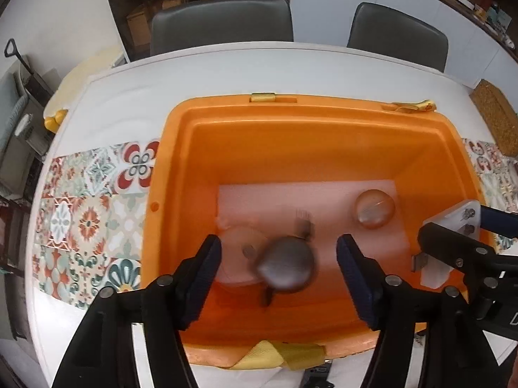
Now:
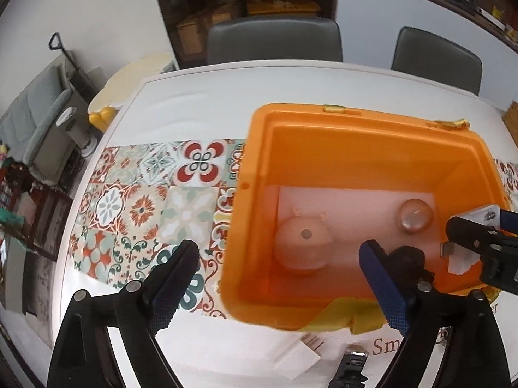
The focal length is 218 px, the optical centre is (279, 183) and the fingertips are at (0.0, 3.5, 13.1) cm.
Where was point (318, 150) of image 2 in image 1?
[251, 145]
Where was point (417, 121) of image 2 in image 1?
[371, 105]
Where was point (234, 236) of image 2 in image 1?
[144, 265]
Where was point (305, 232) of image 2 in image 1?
[244, 239]
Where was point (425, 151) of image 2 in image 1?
[381, 137]
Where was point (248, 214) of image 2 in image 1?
[156, 239]
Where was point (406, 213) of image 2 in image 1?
[363, 206]
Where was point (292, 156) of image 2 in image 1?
[222, 155]
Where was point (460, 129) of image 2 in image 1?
[424, 112]
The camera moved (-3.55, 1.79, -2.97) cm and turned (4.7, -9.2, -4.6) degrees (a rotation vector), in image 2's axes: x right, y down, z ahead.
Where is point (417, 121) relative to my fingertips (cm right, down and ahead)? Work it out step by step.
Same point in image 1: (371, 105)
Lens distortion: too large to triangulate
Depth by eye: about 19.9 cm
Right of the camera: about 15.4 cm
Down from the camera: about -6.9 cm
From the fingertips = (right, down, depth) - fingertips = (15.4, -6.9, 19.9) - (0.0, 3.5, 13.1) = (15.4, -10.4, 6.8) cm
Between the fingers? no
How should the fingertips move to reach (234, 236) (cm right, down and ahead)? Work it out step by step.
Same point in image 1: (144, 265)
Lens distortion: too large to triangulate
Depth by eye: about 14.5 cm
Right of the camera: about -3.1 cm
Down from the camera: about 3.7 cm
From the fingertips = (right, down, depth) - fingertips = (-3.1, 3.7, 14.5) - (0.0, 3.5, 13.1) = (-3.1, 0.2, 1.4) cm
Between the fingers? maybe
